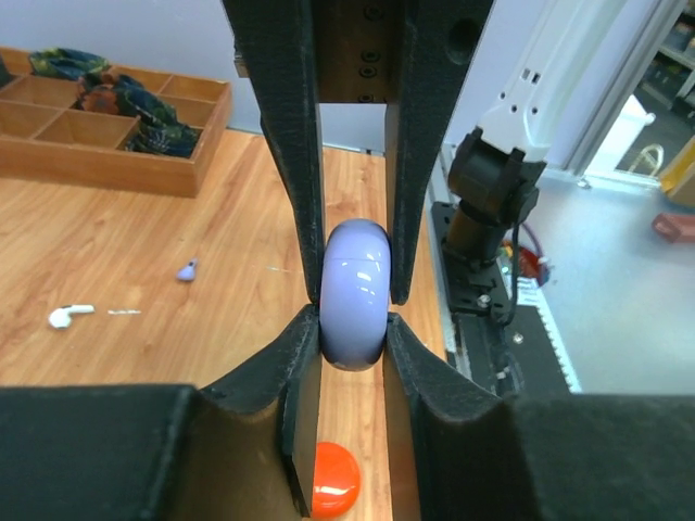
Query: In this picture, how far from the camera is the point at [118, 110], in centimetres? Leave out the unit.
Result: 52.4
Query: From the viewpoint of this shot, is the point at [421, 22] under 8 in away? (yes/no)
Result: yes
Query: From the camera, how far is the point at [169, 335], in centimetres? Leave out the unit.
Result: 36.2
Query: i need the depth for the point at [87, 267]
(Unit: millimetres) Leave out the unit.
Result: 402
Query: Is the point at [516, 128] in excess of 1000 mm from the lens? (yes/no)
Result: no
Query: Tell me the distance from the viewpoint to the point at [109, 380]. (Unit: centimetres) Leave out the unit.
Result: 32.3
